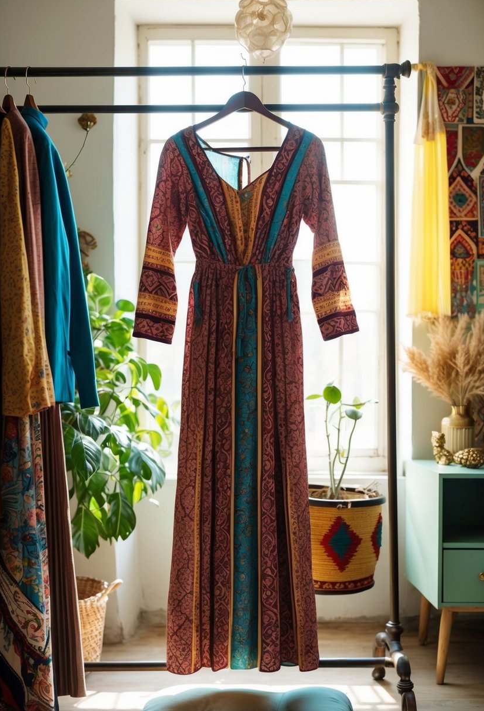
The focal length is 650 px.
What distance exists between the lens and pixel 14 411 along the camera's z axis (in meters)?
1.42

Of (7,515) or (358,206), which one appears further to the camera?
(358,206)

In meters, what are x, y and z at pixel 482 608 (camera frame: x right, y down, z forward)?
(0.81, 0.85, 2.18)

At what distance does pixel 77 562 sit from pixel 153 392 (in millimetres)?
788

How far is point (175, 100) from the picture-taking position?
117 inches

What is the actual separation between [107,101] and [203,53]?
590 mm

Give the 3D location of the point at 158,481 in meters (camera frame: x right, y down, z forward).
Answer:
(-0.29, 0.44, 2.28)

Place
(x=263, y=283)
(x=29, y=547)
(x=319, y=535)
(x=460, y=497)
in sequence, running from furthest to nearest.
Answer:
(x=460, y=497) → (x=319, y=535) → (x=263, y=283) → (x=29, y=547)

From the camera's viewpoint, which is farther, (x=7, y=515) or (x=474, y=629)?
(x=474, y=629)

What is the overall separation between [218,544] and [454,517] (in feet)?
4.19

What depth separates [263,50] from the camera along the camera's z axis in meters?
2.09

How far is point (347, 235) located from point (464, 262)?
550 mm

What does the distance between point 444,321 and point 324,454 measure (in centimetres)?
82

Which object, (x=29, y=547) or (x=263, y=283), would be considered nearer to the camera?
(x=29, y=547)

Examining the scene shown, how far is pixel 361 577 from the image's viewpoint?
7.28 ft

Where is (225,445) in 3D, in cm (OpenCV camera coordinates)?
(-4, 23, 171)

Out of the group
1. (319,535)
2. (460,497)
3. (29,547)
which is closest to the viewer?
(29,547)

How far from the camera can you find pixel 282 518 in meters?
1.73

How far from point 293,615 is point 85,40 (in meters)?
2.25

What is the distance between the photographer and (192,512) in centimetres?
170

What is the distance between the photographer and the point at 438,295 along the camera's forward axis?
8.33 ft

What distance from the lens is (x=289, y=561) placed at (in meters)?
1.72

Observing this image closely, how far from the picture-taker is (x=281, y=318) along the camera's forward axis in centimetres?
173
